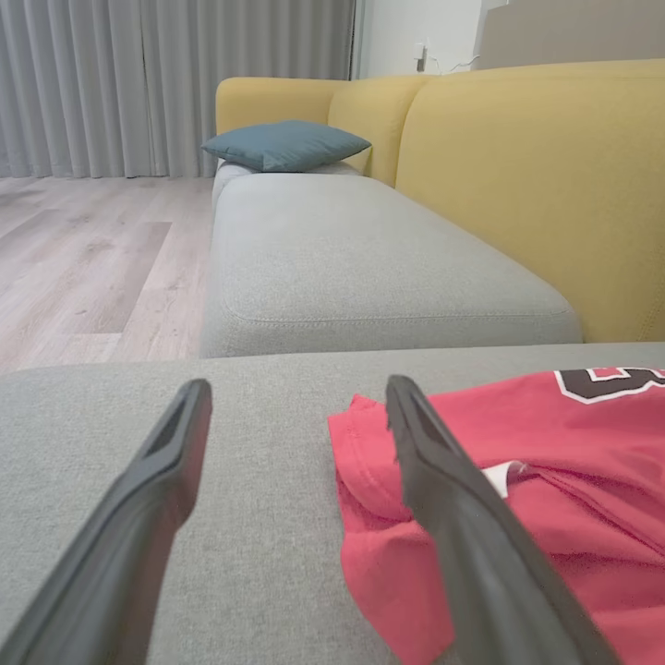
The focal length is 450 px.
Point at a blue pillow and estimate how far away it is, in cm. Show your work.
Location: (289, 146)
Opposite edges: (207, 151), (366, 141)
Size in pixels = √((366 − 207)² + (151 − 141)²) = 159 px
Real size ≈ 61.2 cm
Distance = focal length × real size / size in pixels = 450 × 61.2 / 159 = 173.2 cm
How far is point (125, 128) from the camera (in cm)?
330.1
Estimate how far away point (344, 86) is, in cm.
242.2
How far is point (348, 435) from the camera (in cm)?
27.4
